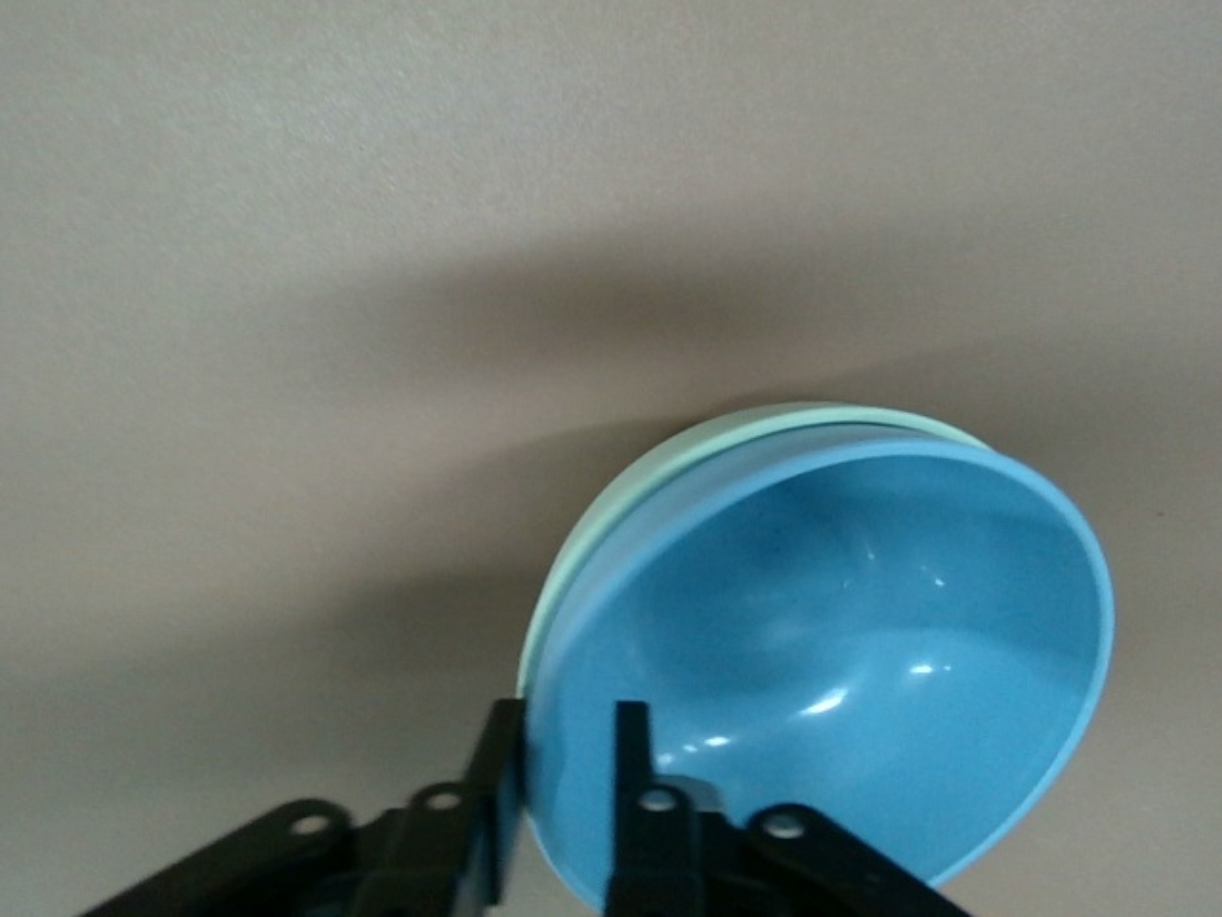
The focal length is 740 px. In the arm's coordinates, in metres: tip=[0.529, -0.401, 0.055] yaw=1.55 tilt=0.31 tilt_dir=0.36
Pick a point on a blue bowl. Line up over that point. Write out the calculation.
Blue bowl: at (841, 631)
Going straight down, the gripper lands at: (570, 746)
Offset right in the picture ~ 0.082 m
Offset up in the picture ~ -0.008 m, ignoring height (the point only appears above the landing spot because of the viewpoint)
Picture right, in the arm's axes = (cos(yaw), sin(yaw)) = (cos(1.55), sin(1.55)) = (0.021, 1.000)
Picture up, in the arm's axes = (-sin(yaw), cos(yaw)) = (-1.000, 0.021)
Move = offset right * picture right + offset up * picture up = 0.082 * (0.021, 1.000) + (-0.008) * (-1.000, 0.021) = (0.010, 0.082) m
Target = tip + move = (0.529, -0.401) + (0.010, 0.082) = (0.539, -0.319) m
Length of the move = sqrt(0.010**2 + 0.082**2) = 0.083 m
Lined up already (within 0.02 m)? 0.083 >= 0.02, so no
